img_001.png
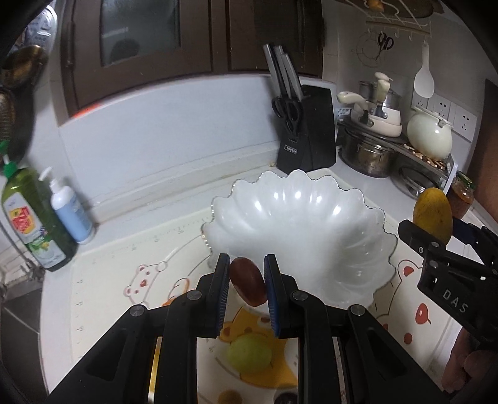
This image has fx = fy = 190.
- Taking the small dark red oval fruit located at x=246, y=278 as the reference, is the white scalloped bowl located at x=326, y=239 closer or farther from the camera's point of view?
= farther
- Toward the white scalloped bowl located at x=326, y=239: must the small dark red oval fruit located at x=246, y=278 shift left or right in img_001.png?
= right
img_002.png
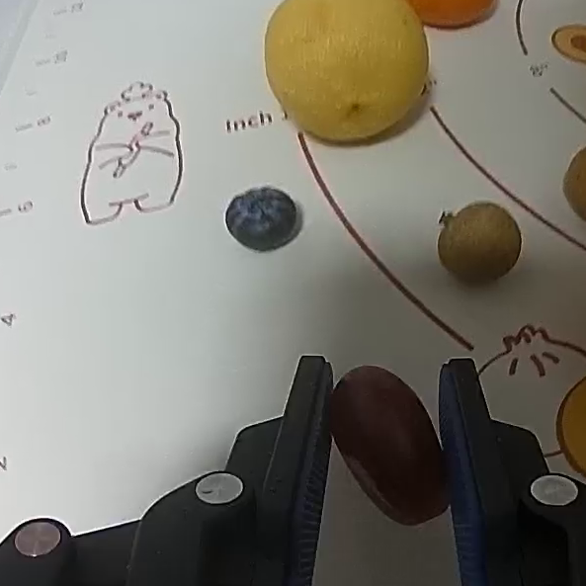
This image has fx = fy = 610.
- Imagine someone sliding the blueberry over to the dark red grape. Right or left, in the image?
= right
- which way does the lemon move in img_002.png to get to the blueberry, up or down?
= down
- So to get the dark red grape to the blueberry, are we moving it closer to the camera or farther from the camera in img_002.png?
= farther
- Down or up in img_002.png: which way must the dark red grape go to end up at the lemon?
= up
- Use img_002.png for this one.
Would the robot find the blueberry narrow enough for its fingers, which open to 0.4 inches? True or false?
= false
